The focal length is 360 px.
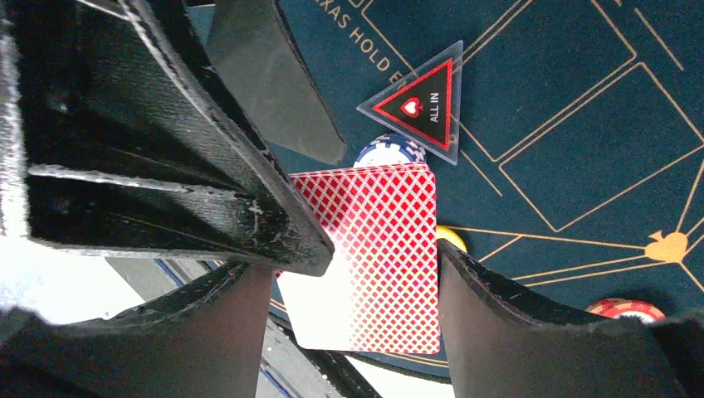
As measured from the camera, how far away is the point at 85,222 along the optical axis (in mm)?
95

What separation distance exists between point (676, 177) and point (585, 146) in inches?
2.05

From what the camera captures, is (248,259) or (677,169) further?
(677,169)

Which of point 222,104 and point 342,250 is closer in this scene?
point 222,104

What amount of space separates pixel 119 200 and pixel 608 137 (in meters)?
0.24

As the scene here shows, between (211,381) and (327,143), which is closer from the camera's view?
(211,381)

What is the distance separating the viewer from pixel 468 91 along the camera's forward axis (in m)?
0.21

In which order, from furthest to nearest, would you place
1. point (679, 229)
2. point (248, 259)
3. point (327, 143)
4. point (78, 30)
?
point (679, 229) > point (327, 143) > point (248, 259) > point (78, 30)

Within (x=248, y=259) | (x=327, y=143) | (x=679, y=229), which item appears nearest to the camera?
(x=248, y=259)

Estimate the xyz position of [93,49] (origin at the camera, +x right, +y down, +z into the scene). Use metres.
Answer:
(-0.058, -0.033, 0.078)

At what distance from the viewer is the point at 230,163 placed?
0.310ft

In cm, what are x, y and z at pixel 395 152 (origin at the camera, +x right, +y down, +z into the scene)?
(2.3, -2.7, 20.6)

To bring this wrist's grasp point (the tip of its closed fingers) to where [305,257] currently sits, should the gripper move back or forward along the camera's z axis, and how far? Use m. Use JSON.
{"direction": "back", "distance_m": 0.035}

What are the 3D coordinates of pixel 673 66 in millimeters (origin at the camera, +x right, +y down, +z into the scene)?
(165, -69, 183)

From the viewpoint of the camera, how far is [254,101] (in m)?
0.17

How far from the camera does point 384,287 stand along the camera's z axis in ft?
0.43

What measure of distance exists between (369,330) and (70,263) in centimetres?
39.7

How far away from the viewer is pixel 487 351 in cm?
8.0

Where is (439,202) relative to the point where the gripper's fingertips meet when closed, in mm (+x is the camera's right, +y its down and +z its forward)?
(59, -16, 97)

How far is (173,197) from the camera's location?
100mm

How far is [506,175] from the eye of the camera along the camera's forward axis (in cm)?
22.7

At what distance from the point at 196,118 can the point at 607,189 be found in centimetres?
23.0

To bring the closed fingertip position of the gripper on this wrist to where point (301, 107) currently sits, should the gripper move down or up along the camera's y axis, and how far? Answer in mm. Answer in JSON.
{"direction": "up", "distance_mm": 62}

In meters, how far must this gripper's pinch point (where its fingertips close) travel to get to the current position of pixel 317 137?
0.06

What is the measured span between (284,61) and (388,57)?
81 millimetres

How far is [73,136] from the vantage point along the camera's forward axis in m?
0.09

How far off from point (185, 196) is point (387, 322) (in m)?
0.09
